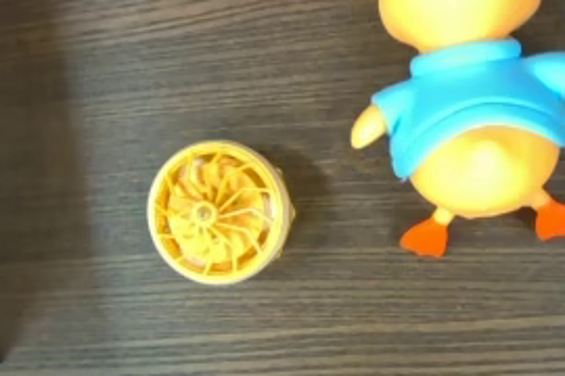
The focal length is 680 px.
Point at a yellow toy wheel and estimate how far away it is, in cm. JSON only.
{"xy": [222, 209], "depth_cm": 24.1}
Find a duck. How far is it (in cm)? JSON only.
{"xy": [478, 126], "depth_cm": 19.7}
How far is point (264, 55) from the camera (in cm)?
25.5
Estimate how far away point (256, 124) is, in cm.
25.9
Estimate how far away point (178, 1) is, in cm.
25.9
